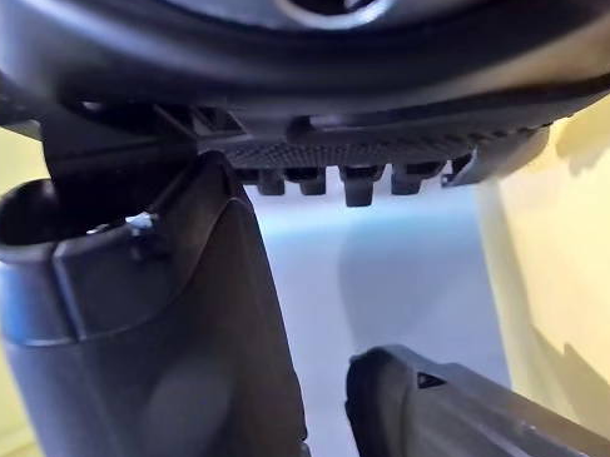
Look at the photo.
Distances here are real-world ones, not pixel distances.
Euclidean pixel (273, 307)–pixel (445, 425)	9.5 cm.
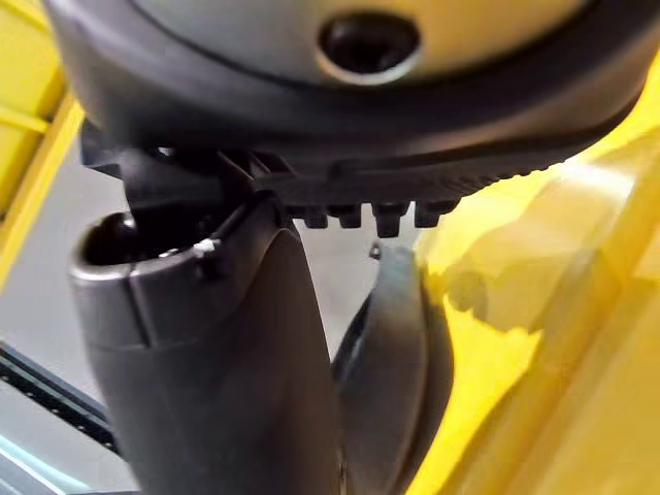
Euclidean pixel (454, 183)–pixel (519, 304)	6.6 cm.
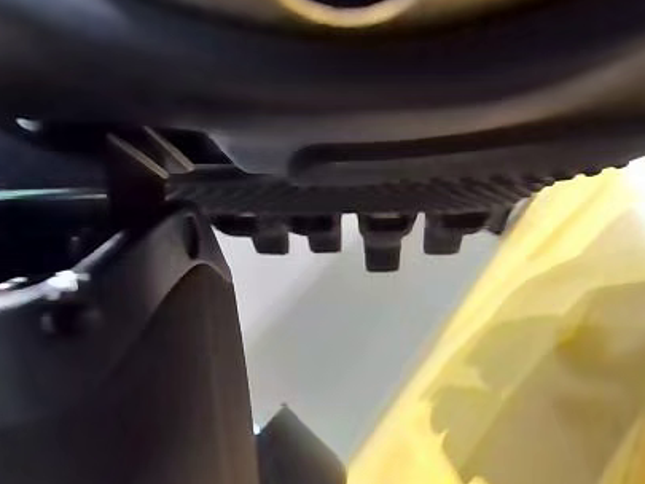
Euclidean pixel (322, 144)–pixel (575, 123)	3.0 cm.
